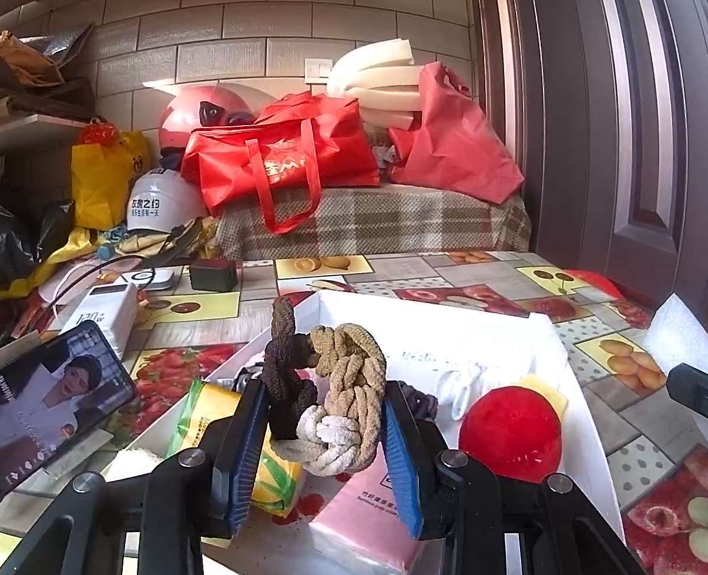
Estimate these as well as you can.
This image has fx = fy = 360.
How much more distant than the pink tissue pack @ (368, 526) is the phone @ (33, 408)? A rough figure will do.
23 mm

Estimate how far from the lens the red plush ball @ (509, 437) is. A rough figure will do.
148 mm

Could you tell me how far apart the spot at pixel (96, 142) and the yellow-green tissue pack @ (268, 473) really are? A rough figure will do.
835 mm

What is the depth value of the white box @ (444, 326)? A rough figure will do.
335 mm

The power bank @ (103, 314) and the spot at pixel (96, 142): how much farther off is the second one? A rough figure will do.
315 mm

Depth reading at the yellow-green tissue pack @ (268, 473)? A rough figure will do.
152 mm

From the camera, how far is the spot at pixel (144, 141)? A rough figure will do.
821 mm

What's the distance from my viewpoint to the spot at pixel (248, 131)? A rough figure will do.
681 mm

